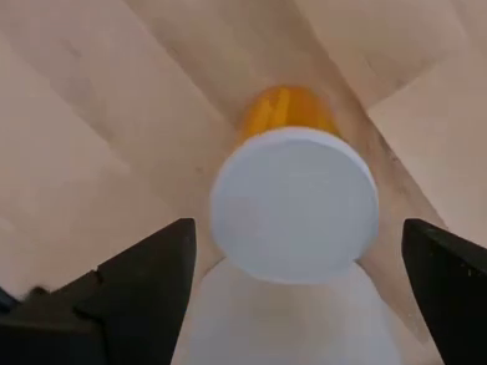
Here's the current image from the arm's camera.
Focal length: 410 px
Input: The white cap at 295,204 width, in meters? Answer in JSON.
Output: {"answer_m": 0.04}
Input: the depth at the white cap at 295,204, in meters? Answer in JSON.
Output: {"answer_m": 0.09}
